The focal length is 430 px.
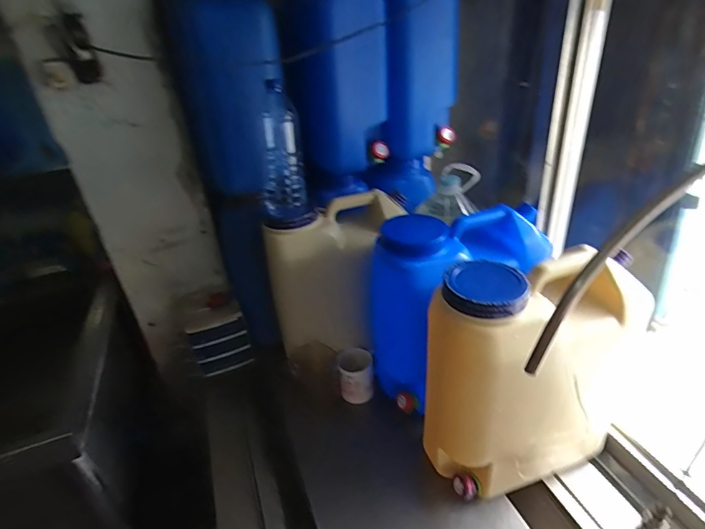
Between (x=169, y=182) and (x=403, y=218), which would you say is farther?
(x=169, y=182)

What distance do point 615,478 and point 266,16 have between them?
1.120 meters

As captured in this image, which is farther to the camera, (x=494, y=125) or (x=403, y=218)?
(x=494, y=125)

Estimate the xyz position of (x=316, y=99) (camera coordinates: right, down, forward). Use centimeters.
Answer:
(-7.8, -35.6, 92.9)

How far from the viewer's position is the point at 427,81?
97.0 cm

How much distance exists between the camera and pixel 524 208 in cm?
86.1

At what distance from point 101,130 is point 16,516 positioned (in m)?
0.730

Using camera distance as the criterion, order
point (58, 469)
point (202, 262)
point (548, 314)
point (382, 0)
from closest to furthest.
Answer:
point (548, 314) → point (58, 469) → point (382, 0) → point (202, 262)

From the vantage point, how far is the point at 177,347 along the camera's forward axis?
1.075 meters

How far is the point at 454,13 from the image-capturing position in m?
0.937

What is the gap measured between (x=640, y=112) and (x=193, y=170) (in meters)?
1.081

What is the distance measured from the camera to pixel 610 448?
81.4cm

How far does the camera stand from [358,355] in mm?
1007

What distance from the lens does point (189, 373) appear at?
1124 millimetres

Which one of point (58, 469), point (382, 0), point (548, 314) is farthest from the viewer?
point (382, 0)

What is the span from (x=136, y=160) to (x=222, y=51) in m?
0.328

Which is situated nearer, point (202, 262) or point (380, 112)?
point (380, 112)

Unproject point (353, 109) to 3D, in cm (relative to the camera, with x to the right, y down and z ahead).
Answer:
(0.2, -35.3, 97.5)

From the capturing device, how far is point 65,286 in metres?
1.169

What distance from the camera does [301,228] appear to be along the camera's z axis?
875 millimetres

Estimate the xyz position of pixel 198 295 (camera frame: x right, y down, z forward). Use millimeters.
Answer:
(-411, 83, 1147)

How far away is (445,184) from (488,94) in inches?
26.40

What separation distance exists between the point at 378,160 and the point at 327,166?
0.136 meters
